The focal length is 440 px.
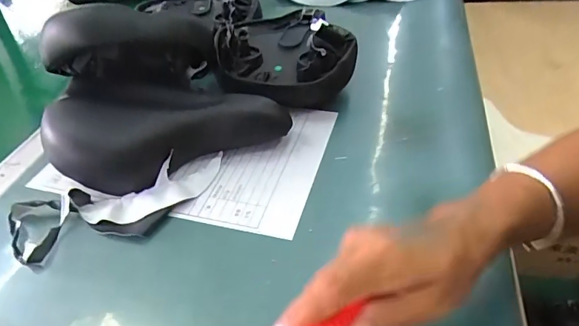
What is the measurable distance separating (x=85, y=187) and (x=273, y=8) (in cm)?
56.3

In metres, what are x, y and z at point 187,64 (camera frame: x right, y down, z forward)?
(-0.122, -0.118, 0.522)

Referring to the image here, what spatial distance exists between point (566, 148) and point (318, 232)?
213 mm

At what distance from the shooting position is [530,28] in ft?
3.734

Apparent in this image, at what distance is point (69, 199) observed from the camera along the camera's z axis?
0.427 meters

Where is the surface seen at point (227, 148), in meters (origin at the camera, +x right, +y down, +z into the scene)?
(-0.069, -0.016, 0.488)

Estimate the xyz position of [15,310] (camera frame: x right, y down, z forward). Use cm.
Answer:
(-22.1, 11.8, 35.1)

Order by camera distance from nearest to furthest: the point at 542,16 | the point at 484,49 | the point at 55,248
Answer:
1. the point at 55,248
2. the point at 484,49
3. the point at 542,16

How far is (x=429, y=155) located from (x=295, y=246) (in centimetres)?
19.0

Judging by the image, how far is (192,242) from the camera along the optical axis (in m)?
0.395

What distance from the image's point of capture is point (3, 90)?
1.180 m

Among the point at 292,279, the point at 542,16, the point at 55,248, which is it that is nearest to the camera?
the point at 292,279

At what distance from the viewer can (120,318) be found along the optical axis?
0.339 metres

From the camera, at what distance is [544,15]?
119.7 cm

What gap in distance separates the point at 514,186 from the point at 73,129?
39.6 centimetres

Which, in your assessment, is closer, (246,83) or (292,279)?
(292,279)

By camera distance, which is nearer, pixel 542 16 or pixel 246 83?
pixel 246 83

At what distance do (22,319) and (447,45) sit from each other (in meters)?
0.987

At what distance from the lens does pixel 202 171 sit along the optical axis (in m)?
0.466

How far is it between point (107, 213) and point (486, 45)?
0.963 meters

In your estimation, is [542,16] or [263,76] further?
[542,16]

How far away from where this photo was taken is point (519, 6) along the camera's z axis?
1.237 metres

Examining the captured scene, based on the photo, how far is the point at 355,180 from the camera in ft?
1.501
